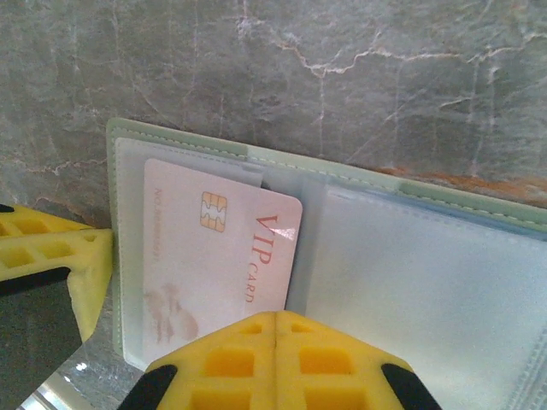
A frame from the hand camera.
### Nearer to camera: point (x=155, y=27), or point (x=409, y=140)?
point (x=409, y=140)

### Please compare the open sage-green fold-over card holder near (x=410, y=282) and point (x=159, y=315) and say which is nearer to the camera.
open sage-green fold-over card holder near (x=410, y=282)

